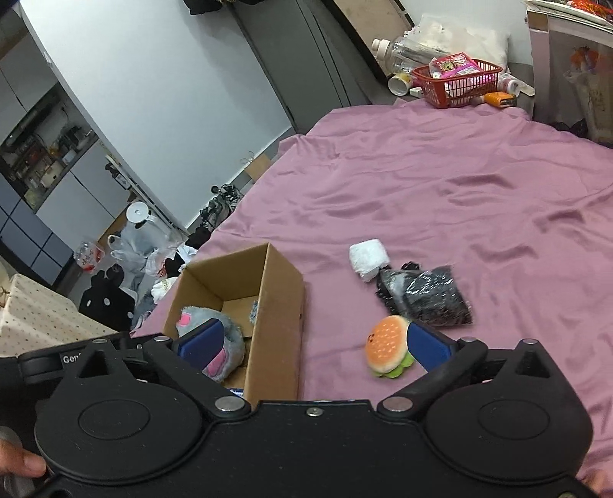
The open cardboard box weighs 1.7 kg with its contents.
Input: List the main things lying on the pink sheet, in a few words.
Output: cardboard box, toy burger, white cube-like item, shiny black package, red basket
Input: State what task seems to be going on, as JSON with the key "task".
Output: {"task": "putting small items from the bed into the cardboard box"}
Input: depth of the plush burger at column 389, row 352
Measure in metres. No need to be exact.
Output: Approximately 0.25 meters
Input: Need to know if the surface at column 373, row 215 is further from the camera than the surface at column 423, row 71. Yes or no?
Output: No
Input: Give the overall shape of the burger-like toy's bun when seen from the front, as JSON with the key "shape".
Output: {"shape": "round"}
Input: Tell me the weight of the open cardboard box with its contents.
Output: 1.7 kg
